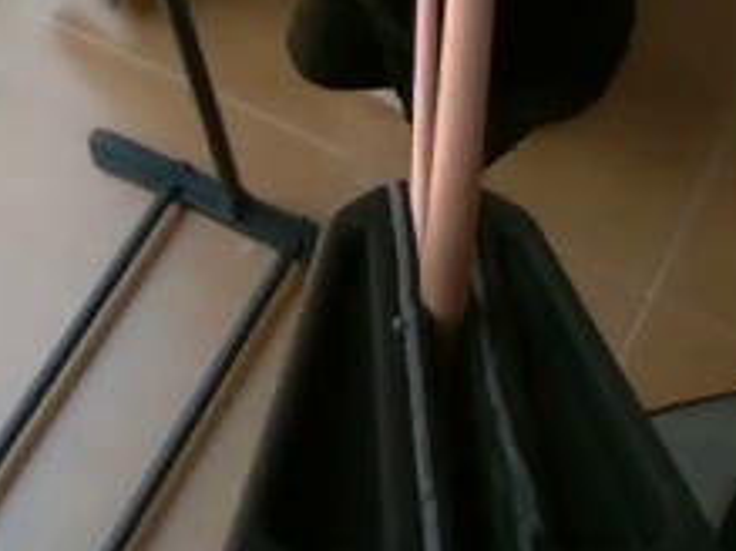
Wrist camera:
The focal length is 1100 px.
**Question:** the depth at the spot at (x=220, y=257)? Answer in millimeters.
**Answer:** 1236 mm.

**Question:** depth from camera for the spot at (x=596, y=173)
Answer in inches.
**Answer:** 51.0 in.

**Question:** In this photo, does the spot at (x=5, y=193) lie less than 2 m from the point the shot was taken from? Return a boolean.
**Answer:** True

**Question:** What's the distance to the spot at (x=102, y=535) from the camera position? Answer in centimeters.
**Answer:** 110.7 cm.

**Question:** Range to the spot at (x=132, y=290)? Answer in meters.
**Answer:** 1.226 m.

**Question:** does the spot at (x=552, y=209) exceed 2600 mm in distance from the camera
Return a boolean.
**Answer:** False

